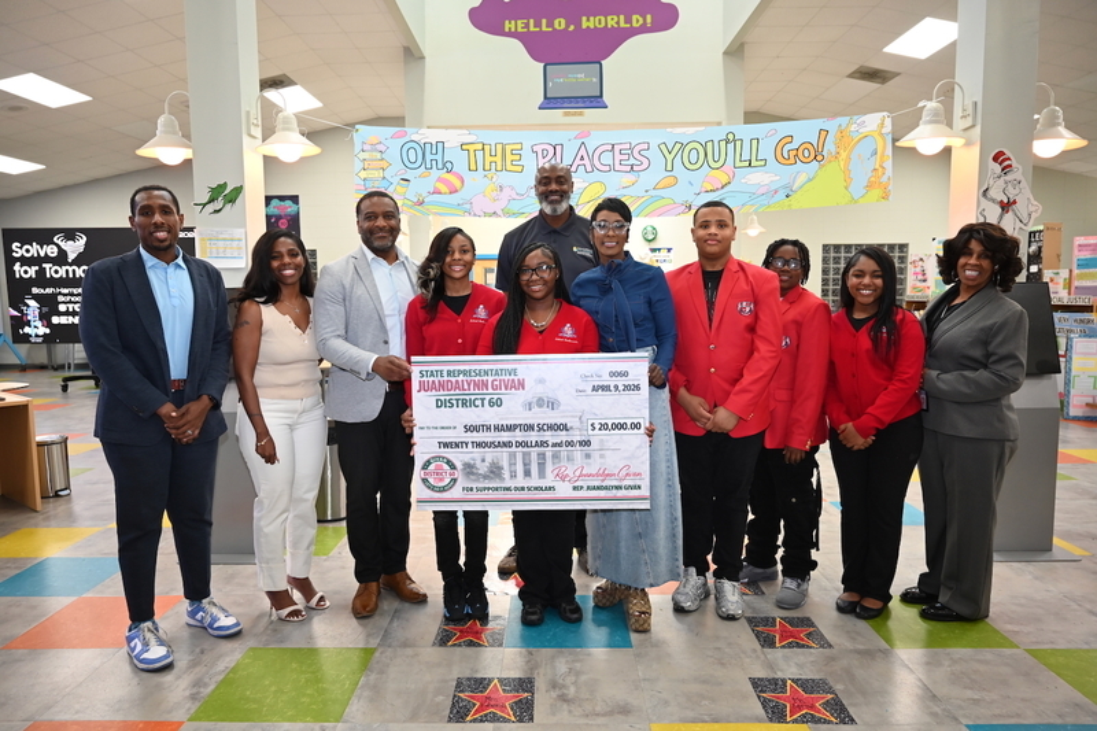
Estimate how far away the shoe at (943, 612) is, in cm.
307.9
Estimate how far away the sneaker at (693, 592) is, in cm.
307.9
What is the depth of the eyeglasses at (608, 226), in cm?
283.0
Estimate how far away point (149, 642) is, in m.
2.631
